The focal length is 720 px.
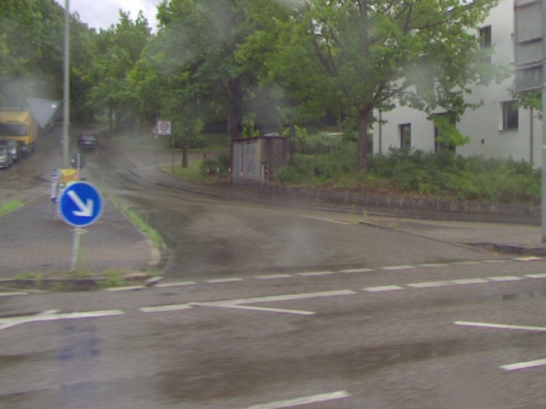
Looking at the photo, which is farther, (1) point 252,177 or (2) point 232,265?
(1) point 252,177

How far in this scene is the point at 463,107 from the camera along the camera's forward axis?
118 feet

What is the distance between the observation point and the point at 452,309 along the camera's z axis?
760 cm

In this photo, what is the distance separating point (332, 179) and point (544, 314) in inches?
933

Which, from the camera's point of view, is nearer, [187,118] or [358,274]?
[358,274]

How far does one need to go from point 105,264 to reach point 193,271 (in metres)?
1.21

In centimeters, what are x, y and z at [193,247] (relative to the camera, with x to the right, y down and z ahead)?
(-111, 59, 1040)

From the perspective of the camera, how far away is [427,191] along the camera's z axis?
2817 cm

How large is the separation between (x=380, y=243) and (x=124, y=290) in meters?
5.56

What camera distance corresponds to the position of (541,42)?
13751 millimetres

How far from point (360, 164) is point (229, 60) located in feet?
31.9

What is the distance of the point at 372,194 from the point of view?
2858 centimetres

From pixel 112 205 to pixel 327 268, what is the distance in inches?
124

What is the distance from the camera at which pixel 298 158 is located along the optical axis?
4010cm

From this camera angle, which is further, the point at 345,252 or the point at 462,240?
the point at 462,240

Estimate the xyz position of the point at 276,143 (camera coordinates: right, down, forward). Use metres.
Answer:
(0.22, -2.90, 35.47)

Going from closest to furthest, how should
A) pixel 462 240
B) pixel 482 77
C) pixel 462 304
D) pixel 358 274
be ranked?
pixel 462 304, pixel 358 274, pixel 462 240, pixel 482 77

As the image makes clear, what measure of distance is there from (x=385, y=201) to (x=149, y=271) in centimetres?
1891

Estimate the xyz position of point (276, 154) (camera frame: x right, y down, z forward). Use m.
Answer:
(0.22, -2.37, 35.63)

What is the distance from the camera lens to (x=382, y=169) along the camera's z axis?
31.4 m

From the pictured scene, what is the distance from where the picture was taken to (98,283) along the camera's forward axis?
9.95m

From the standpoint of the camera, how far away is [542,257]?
1170cm

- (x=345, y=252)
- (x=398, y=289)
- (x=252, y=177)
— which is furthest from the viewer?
(x=252, y=177)
